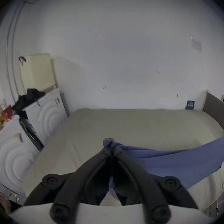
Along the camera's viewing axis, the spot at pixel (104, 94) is 1.06 m out.
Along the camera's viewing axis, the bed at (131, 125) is 0.77 m out.
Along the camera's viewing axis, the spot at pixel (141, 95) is 1.00 m out.
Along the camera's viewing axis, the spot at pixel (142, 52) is 0.76 m out.
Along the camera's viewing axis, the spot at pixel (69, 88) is 1.06 m out.
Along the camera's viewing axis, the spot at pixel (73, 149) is 0.55 m out.
